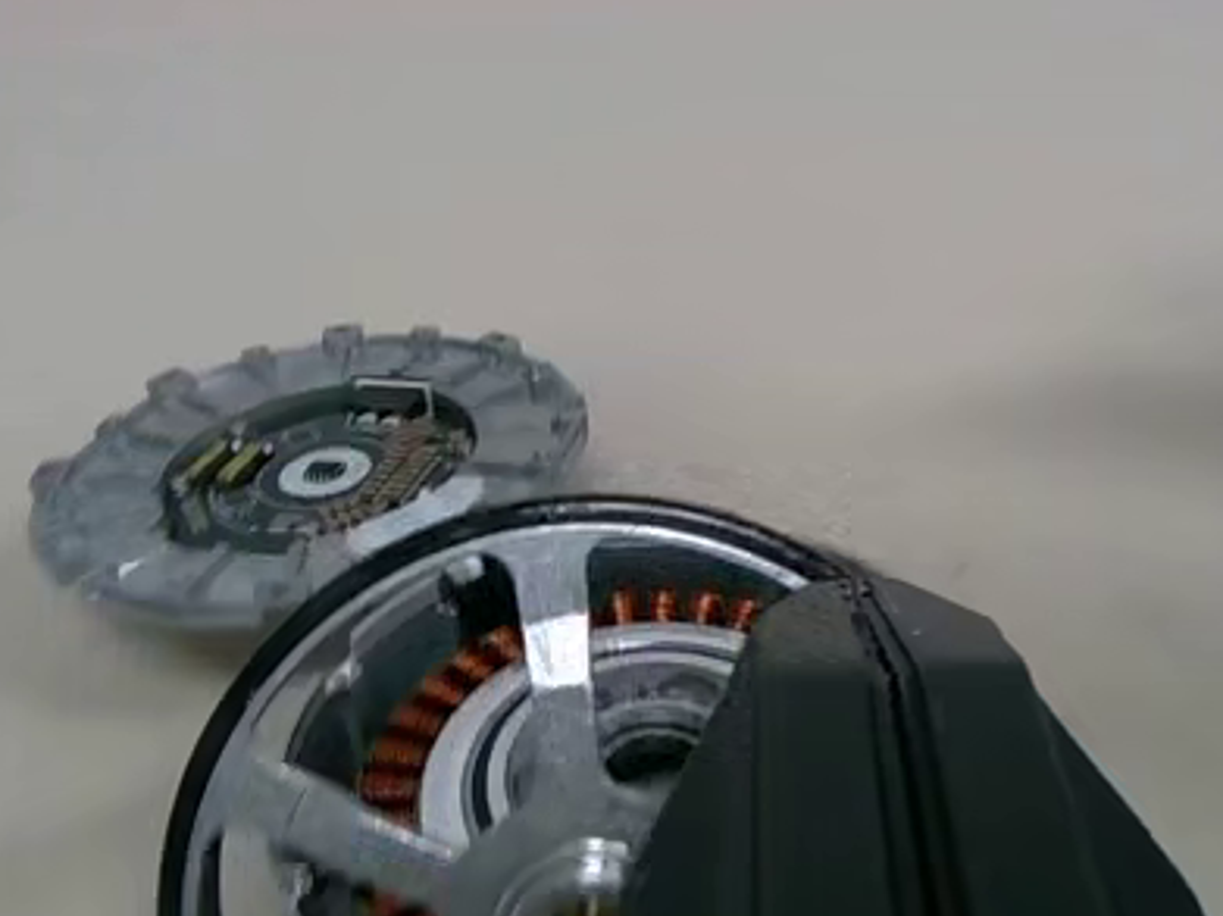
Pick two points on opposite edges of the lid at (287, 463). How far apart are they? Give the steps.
Real span ≈ 9.2 cm
Opposite edges: (53, 577), (520, 351)
Span in the image = √((520 - 53)² + (577 - 351)²) = 519 px
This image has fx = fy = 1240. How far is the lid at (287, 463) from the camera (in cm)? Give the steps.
Distance from the camera = focal length · real span / span in the image = 1240 · 9.2 / 519 = 22.0 cm
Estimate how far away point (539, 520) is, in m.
0.174
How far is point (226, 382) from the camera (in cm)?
24.0
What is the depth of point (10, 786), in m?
0.187
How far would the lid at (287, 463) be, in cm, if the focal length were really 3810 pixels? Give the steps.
Distance from the camera = focal length · real span / span in the image = 3810 · 9.2 / 519 = 67.5 cm
